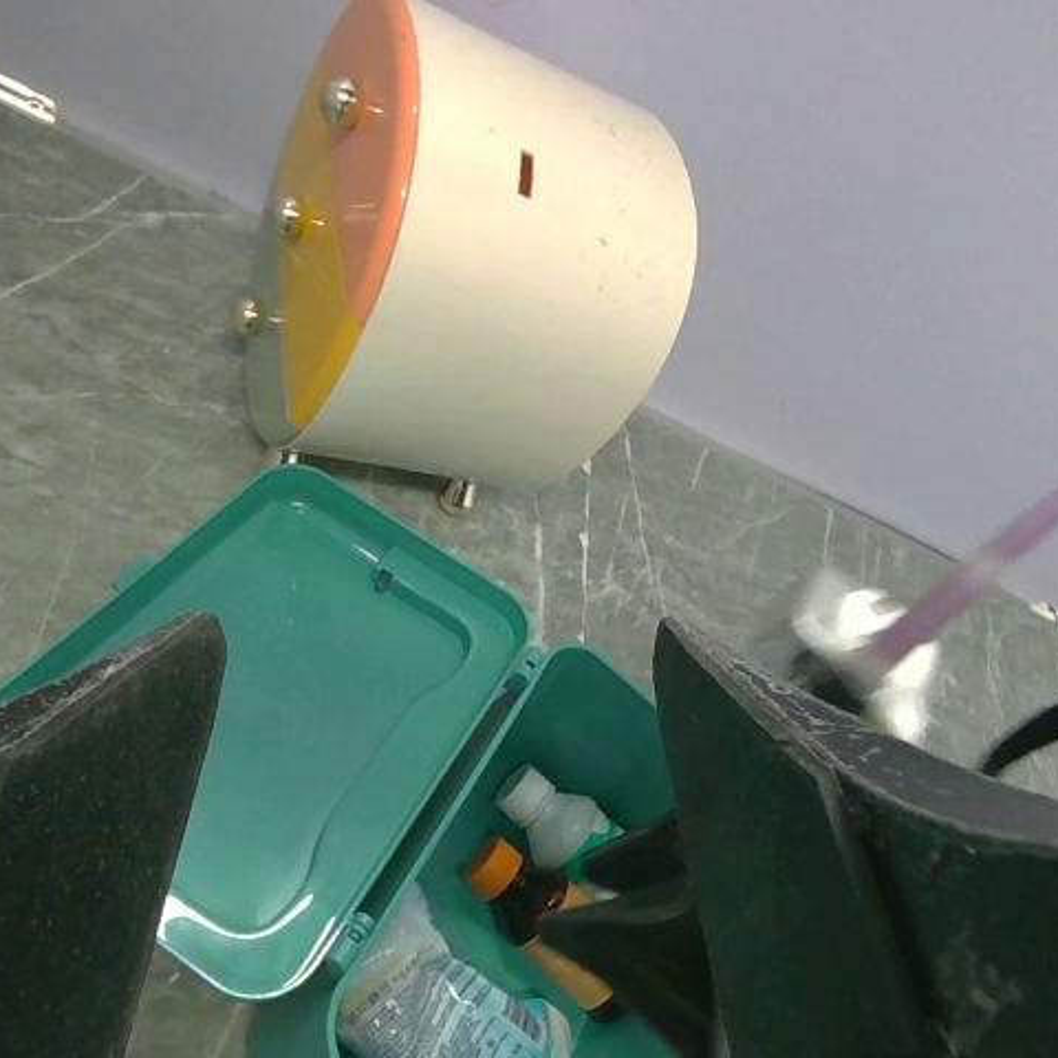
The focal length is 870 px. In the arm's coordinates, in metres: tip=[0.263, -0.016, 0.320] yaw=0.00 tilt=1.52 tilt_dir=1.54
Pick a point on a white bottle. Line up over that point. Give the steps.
White bottle: pixel (563, 825)
Going straight down, the gripper lands at: (142, 955)
Offset right in the image ≈ 0.193 m
Offset up in the image ≈ 0.076 m
Image right, in the arm's axes = (cos(yaw), sin(yaw)) = (cos(0.00), sin(0.00)) = (1.000, 0.000)
Image up, in the arm's axes = (-sin(yaw), cos(yaw)) = (0.000, 1.000)
Move = offset right × image right + offset up × image up = 0.193 × (1.000, 0.000) + 0.076 × (0.000, 1.000) = (0.193, 0.076) m
Goal = tip + move = (0.263, -0.016) + (0.193, 0.076) = (0.456, 0.060) m
Distance to move = √(0.193² + 0.076²) = 0.207 m
Already lined up (within 0.02 m)? 0.207 ≥ 0.02, so no
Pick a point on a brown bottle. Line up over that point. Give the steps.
Brown bottle: pixel (519, 891)
Going straight down, the gripper lands at: (142, 955)
Offset right in the image ≈ 0.169 m
Offset up in the image ≈ 0.040 m
Image right, in the arm's axes = (cos(yaw), sin(yaw)) = (cos(0.00), sin(0.00)) = (1.000, 0.000)
Image up, in the arm's axes = (-sin(yaw), cos(yaw)) = (0.000, 1.000)
Move = offset right × image right + offset up × image up = 0.169 × (1.000, 0.000) + 0.040 × (0.000, 1.000) = (0.169, 0.040) m
Goal = tip + move = (0.263, -0.016) + (0.169, 0.040) = (0.432, 0.024) m
Distance to move = √(0.169² + 0.040²) = 0.174 m
Already lined up (within 0.02 m)? 0.174 ≥ 0.02, so no
